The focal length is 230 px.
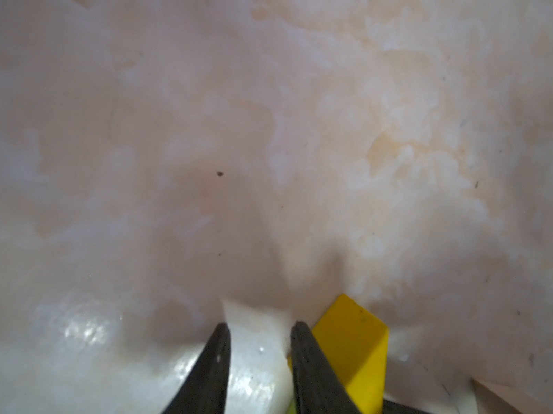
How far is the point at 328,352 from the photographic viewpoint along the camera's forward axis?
9.9 centimetres

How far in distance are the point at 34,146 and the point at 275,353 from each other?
0.119m

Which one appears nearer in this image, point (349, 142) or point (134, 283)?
point (134, 283)

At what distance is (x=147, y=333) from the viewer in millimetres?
88

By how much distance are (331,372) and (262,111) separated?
8.7 centimetres

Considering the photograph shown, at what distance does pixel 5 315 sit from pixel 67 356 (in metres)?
0.024

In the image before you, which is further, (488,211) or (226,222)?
(488,211)

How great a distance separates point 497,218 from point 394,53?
116mm

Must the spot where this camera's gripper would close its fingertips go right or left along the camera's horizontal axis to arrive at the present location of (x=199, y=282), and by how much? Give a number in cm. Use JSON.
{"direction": "left", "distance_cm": 2.4}

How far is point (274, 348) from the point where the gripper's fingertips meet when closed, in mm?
19

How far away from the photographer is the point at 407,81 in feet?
0.381

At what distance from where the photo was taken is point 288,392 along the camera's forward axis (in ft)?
0.375

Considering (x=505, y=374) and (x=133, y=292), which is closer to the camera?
(x=133, y=292)

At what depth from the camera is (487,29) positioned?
5.13 inches

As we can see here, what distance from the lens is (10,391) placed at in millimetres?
74

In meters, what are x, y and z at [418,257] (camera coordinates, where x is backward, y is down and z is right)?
(-0.134, 0.025, 0.076)

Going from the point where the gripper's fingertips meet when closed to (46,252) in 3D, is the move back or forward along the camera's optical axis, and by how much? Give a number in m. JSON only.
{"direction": "back", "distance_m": 0.023}

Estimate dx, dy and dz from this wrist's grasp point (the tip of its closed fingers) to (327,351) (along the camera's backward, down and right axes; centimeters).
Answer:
(-0.4, 0.7, 2.8)

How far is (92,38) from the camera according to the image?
7.0 centimetres

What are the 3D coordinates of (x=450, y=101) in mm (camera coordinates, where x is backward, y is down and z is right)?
(-128, -52, 90)

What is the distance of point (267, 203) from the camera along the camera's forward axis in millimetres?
99

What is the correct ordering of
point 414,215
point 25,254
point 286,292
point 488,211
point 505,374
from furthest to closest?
point 505,374, point 488,211, point 414,215, point 286,292, point 25,254

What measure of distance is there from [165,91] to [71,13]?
0.108ft

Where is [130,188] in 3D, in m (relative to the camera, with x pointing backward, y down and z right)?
(-0.079, -0.006, -0.052)

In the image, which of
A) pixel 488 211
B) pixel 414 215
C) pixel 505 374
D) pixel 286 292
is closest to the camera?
pixel 286 292

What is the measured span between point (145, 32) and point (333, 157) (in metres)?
0.084

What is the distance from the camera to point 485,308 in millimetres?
160
